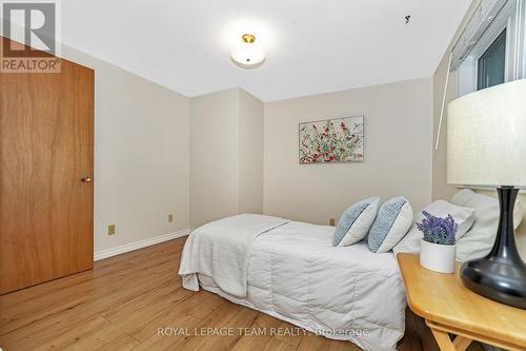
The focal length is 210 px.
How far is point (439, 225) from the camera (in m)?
0.975
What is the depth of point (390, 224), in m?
1.328
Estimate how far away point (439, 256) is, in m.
0.932
